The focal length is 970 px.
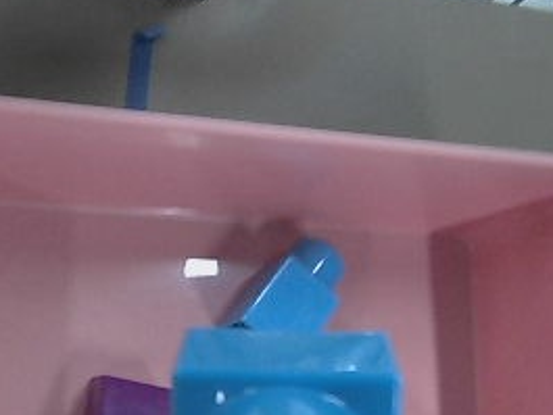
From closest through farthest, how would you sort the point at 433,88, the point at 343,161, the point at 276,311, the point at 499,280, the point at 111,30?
1. the point at 343,161
2. the point at 276,311
3. the point at 111,30
4. the point at 499,280
5. the point at 433,88

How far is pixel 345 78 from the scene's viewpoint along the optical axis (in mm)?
492

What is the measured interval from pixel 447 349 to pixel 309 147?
166 millimetres

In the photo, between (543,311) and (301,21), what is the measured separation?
18.2cm

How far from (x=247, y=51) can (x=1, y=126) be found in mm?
172

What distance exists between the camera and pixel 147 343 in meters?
0.420

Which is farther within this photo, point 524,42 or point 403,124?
point 524,42

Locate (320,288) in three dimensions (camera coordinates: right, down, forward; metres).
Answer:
(0.019, 0.036, 0.424)

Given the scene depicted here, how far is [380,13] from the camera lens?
510mm

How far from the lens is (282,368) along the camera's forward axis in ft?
0.445

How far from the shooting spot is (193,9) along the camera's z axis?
18.27 inches

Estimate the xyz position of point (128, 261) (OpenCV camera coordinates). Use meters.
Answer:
(-0.065, 0.024, 0.424)

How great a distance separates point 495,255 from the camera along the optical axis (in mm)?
481

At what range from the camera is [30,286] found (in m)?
0.404

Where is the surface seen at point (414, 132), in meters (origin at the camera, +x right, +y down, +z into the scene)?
(0.070, -0.038, 0.503)

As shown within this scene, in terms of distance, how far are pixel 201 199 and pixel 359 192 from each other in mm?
68

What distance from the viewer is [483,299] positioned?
19.13 inches

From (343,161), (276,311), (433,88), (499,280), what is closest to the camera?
(343,161)

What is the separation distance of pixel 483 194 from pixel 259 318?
113mm

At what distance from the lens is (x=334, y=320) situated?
458 mm

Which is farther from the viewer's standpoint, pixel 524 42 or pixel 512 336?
pixel 524 42

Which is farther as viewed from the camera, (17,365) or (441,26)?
(441,26)

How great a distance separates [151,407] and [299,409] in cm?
27.0
